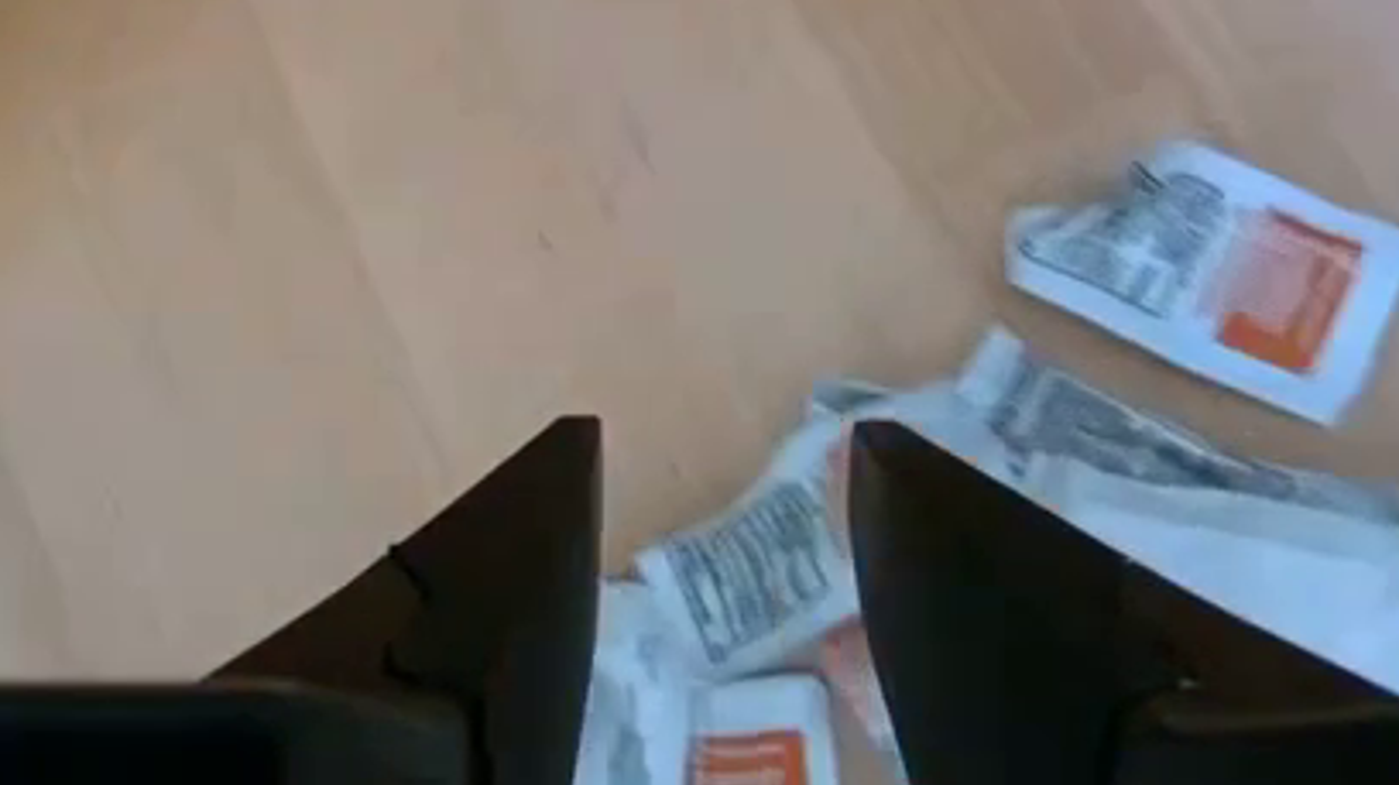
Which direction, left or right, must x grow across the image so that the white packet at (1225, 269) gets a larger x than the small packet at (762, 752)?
right
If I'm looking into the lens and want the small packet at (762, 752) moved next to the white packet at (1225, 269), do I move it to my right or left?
left
